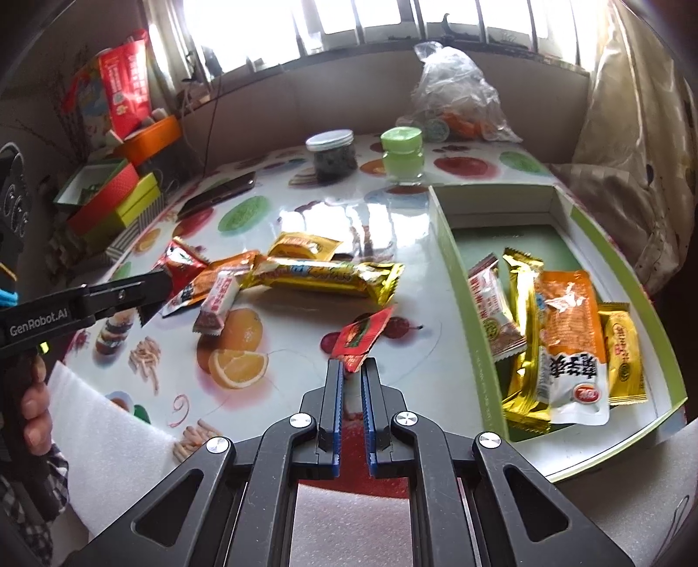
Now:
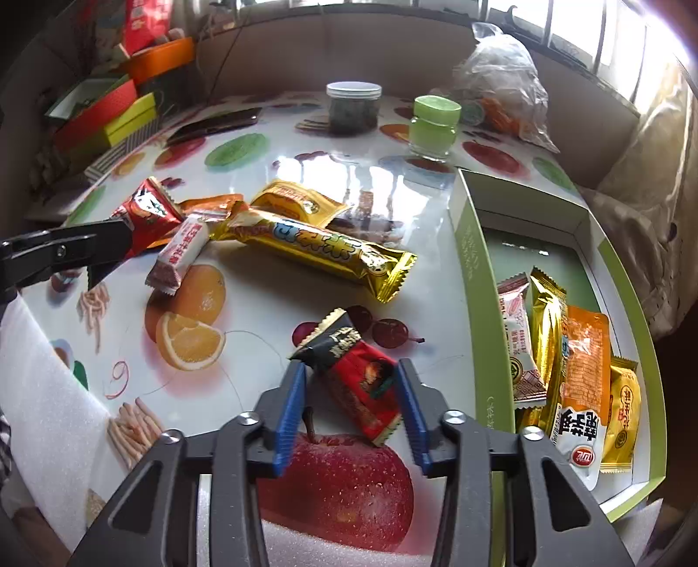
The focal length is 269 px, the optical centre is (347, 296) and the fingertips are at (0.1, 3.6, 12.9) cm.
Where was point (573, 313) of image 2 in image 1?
[552, 277]
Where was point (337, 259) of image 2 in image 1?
[342, 281]
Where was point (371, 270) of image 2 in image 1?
[369, 283]
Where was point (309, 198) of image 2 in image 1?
[313, 241]
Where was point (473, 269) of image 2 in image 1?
[451, 264]
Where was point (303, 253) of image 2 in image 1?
[316, 282]
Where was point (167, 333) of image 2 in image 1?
[218, 365]
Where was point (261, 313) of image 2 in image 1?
[293, 334]
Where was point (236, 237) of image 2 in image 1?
[262, 282]
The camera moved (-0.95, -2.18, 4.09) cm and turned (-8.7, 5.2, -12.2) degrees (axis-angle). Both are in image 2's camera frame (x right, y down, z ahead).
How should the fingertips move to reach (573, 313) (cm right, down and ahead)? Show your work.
Same point in image 1: (552, 277)
Lens distortion: too large to triangulate
Depth by eye ≈ 13.9 cm
Right of the camera ≈ 15.8 cm
Down from the camera ≈ 1.2 cm
From the fingertips = (right, down, depth) − fingertips = (15.8, 1.2, 13.9) − (0.1, 3.6, 12.9) = (15.7, -2.4, 1.0) cm
Between the fingers? no
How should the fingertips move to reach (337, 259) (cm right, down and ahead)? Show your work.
Same point in image 1: (342, 281)
Lens distortion: small
With the camera's turn undone = (342, 281) rotated by (8.7, -5.2, 12.2) degrees = (325, 236)
Disparity in y = 236 − 259 = -23 px
Pixels from centre = 236 − 296 = -60 px
Depth = (focal length × move down − pixels from centre × move ahead) ÷ disparity = (269 × (-2.18) − (-60) × 4.09) ÷ (-23) = (-586.42 − (-245.4)) ÷ (-23) = -341.02 ÷ (-23) = 14.8 cm
Right of the camera = (x − centre x) × depth ÷ focal length = (337 − 347) × 14.8 ÷ 269 = -0.6 cm
Down from the camera = (y − centre y) × depth ÷ focal length = (259 − 296) × 14.8 ÷ 269 = -2.0 cm
From the fingertips = (right, down, depth) − fingertips = (-0.6, -2.0, 14.8) − (0.1, 3.6, 12.9) = (-0.7, -5.6, 1.9) cm
Between the fingers? no
